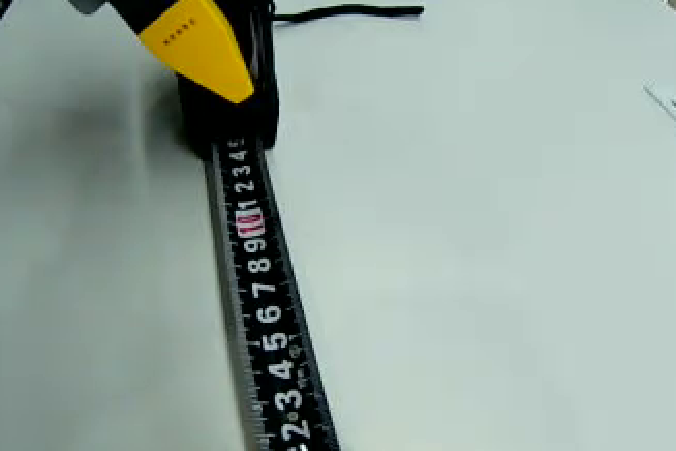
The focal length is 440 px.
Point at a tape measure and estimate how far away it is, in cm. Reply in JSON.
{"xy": [290, 414], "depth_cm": 12.2}
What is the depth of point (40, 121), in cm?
21.9
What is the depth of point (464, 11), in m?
0.330
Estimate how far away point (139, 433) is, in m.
0.128
